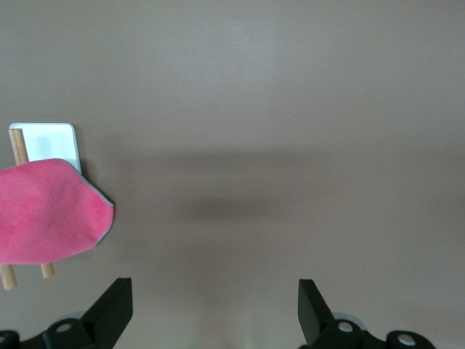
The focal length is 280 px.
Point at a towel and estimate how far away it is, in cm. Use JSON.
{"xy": [43, 214], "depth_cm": 42.1}
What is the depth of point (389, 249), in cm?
56.0
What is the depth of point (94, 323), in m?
0.113
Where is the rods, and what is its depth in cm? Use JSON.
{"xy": [18, 146], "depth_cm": 39.2}
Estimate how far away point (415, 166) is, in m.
0.513
